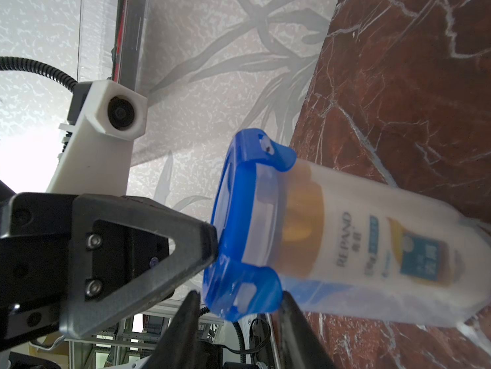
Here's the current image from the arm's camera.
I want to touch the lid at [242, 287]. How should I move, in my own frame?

0.1 inches right, then 0.4 inches up, then 0.1 inches back.

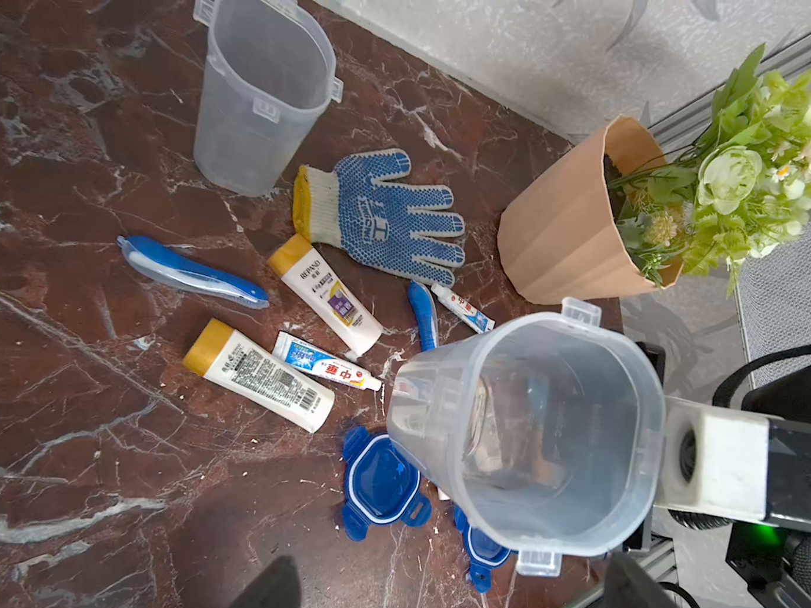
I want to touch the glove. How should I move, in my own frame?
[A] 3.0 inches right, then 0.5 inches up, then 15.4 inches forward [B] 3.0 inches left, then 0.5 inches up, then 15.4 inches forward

[B]

